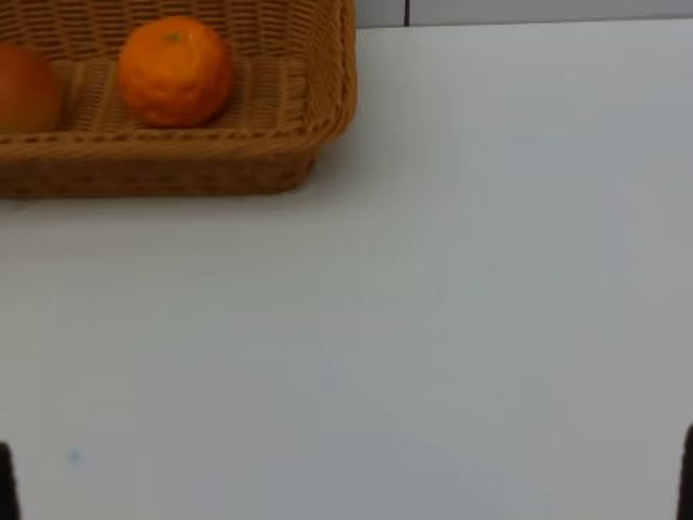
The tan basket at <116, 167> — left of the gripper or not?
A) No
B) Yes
B
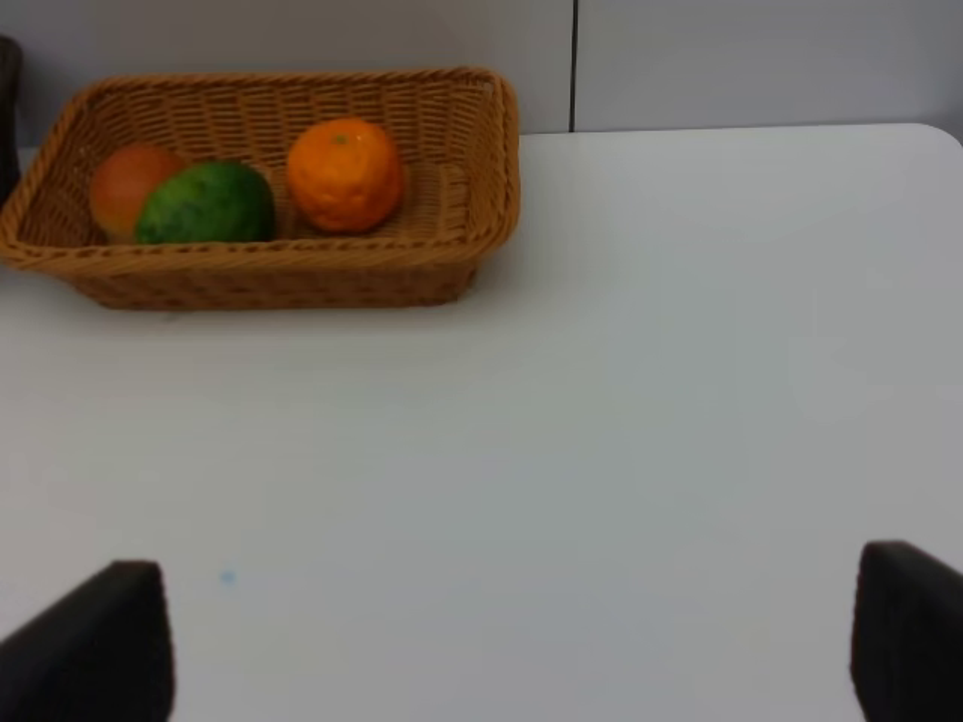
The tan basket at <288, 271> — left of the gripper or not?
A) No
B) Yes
B
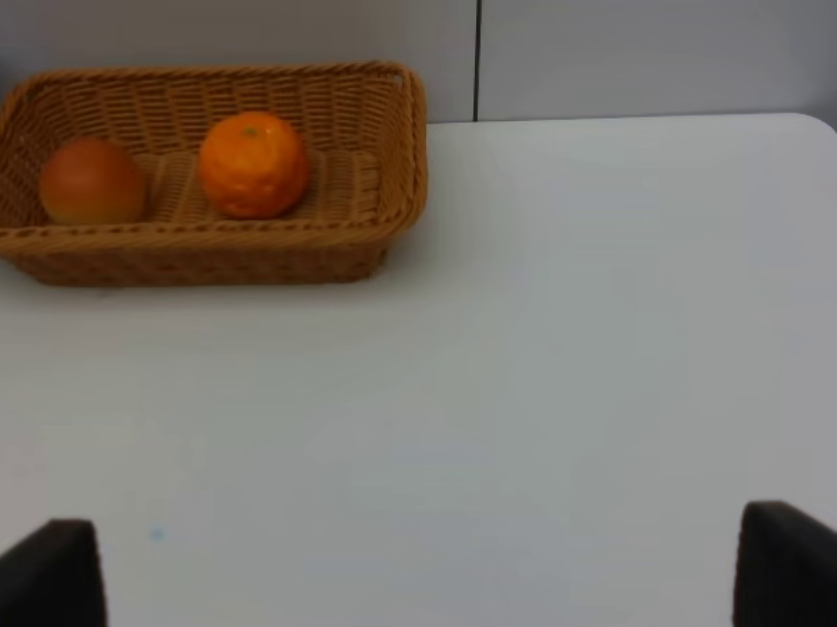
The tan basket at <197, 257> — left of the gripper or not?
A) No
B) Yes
B
